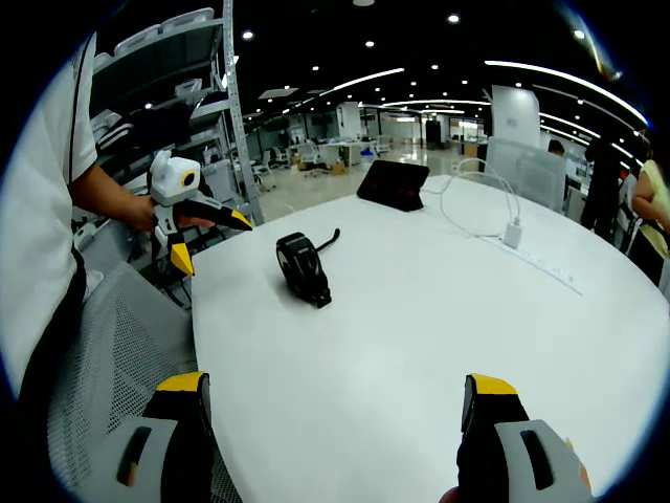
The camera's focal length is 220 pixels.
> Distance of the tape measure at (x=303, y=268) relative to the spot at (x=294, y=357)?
Approx. 0.12 m
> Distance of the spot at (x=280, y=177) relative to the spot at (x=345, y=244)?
Approx. 4.67 m
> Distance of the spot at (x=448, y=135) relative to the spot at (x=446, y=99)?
Approx. 1.15 m
